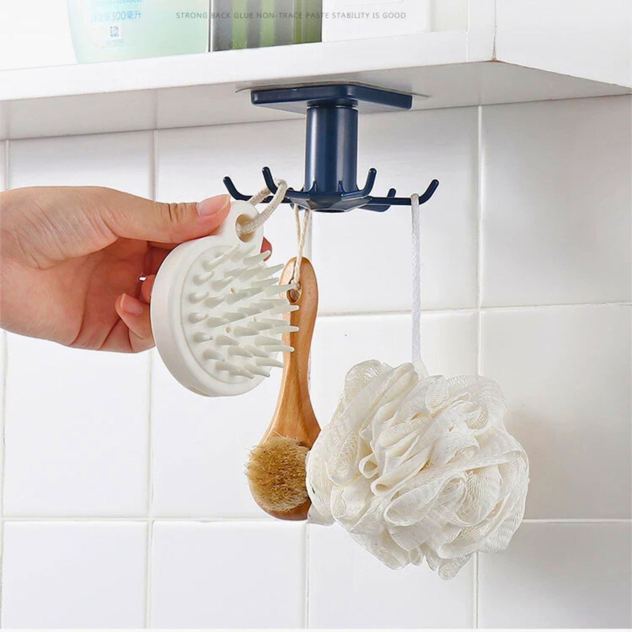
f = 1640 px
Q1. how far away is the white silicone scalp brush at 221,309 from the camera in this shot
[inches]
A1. 32.1

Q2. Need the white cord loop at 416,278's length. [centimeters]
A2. 9.7

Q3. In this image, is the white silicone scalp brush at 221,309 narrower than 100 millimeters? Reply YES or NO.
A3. YES

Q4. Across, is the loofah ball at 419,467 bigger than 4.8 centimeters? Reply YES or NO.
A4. YES

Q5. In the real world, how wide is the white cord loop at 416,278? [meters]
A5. 0.004

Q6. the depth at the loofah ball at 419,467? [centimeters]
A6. 84.2

